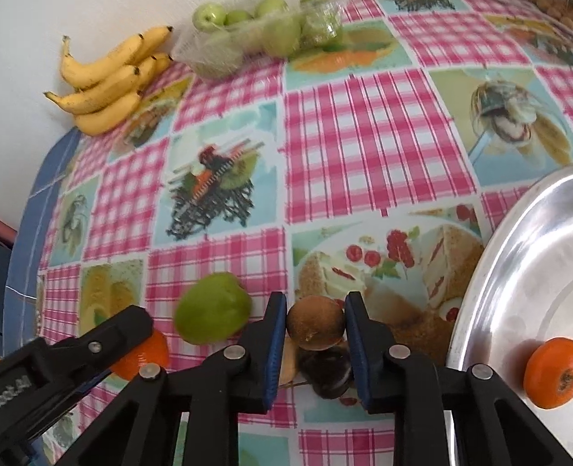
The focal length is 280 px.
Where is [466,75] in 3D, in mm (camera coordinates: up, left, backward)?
(133, -148, -168)

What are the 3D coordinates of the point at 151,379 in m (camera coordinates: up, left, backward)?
(-0.042, 0.040, -0.066)

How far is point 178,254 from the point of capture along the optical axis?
0.202m

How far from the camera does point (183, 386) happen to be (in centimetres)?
6.8

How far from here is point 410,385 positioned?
0.196 ft

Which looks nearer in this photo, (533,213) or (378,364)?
(378,364)

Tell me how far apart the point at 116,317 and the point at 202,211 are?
0.369ft

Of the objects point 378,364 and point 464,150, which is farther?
point 464,150

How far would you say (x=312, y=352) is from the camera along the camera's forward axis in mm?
129

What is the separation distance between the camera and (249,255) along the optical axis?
179 mm

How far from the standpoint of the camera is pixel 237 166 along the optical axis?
0.212 meters

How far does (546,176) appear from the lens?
0.095 m

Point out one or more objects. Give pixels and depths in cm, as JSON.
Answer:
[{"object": "steel tray", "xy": [518, 262], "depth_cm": 11.0}, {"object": "brown kiwi-looking fruit", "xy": [314, 322], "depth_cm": 10.8}, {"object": "dark plum", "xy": [327, 365], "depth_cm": 12.2}]

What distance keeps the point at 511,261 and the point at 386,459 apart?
12.6 cm

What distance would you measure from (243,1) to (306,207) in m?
0.302

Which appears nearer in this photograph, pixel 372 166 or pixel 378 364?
pixel 378 364

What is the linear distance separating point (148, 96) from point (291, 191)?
0.314 meters

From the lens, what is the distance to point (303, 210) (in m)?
0.177
